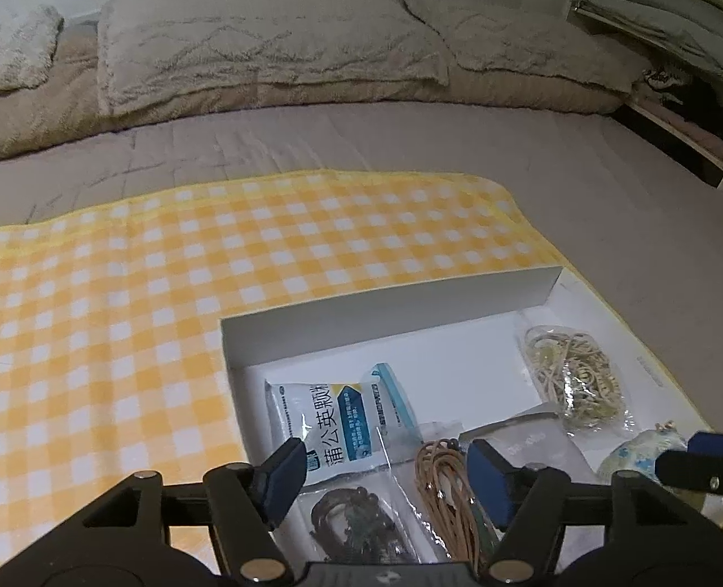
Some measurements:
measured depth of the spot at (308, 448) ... 22.8 cm.
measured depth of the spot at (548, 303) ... 39.2 cm.
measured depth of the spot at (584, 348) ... 30.8 cm.
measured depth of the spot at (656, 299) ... 44.8 cm.
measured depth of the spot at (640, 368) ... 29.8 cm.
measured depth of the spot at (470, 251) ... 44.8 cm.
